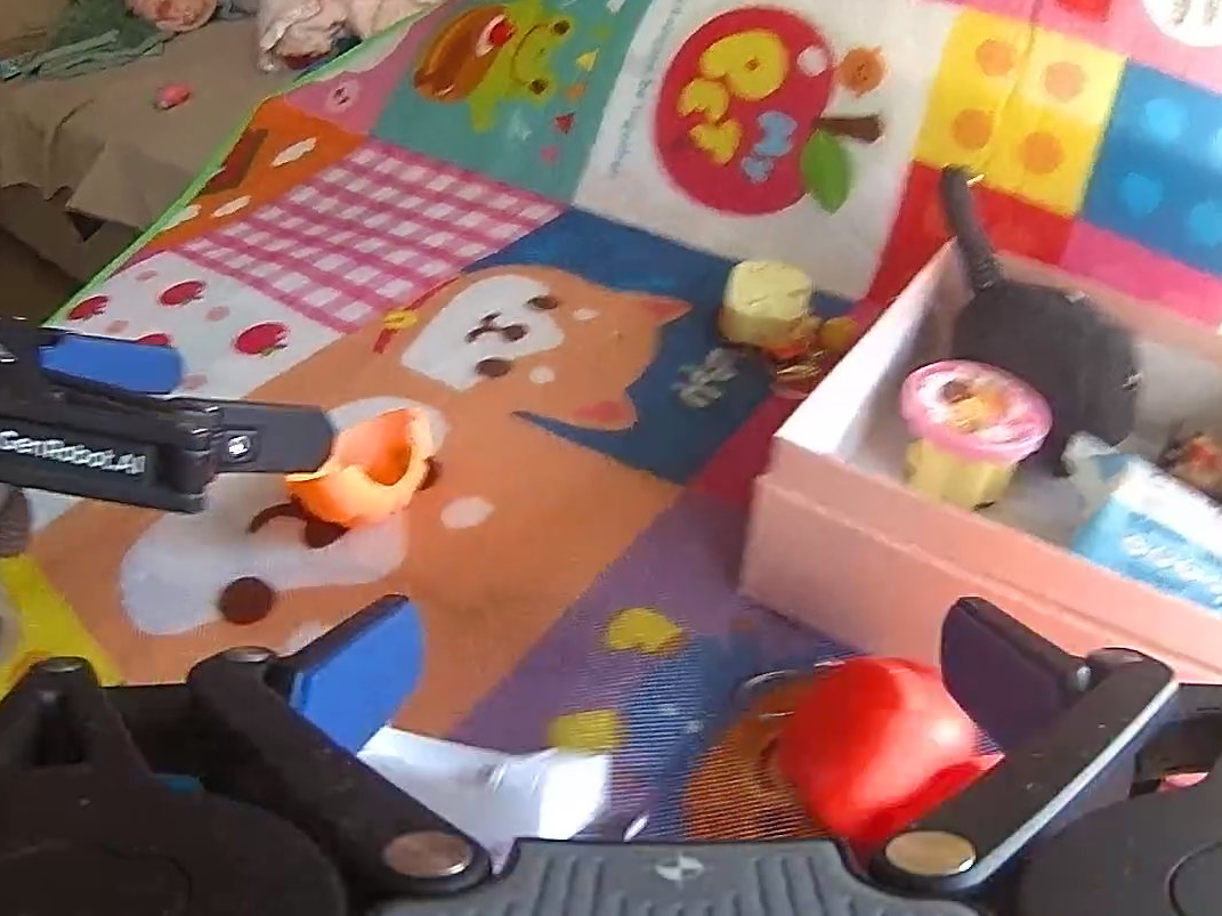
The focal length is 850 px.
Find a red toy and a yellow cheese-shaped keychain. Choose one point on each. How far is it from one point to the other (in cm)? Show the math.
Red toy: at (873, 747), depth ~ 18.6 cm
Yellow cheese-shaped keychain: at (766, 294), depth ~ 40.9 cm
Difference in the image plane ~ 13.3 cm
Depth difference = 40.9 - 18.6 = 22.3 cm
Distance = sqrt(difference in the image plane**2 + depth difference**2) = sqrt(13.3**2 + 22.3**2) = 26.0 cm
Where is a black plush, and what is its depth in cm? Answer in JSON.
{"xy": [1057, 340], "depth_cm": 32.0}
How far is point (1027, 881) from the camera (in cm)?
5.2
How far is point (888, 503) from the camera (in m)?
0.233
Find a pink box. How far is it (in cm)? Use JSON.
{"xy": [848, 551], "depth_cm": 24.7}
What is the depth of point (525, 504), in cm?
31.7
